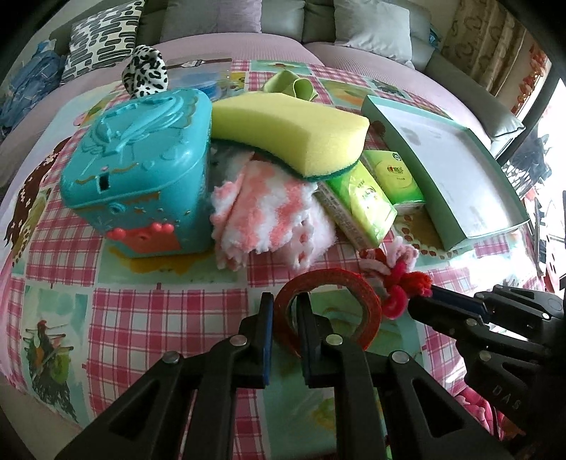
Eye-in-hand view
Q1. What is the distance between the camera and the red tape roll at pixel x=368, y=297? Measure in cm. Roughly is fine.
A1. 10 cm

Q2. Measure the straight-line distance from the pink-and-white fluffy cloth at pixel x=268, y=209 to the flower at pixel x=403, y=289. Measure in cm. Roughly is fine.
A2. 10 cm

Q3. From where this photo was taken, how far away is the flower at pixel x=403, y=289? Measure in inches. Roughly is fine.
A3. 5 in

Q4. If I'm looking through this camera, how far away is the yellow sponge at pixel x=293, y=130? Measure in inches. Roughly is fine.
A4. 4 in

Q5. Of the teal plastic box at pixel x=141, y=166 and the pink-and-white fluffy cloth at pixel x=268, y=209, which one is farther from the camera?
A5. The pink-and-white fluffy cloth

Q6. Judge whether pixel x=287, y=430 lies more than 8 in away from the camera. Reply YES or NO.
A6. NO

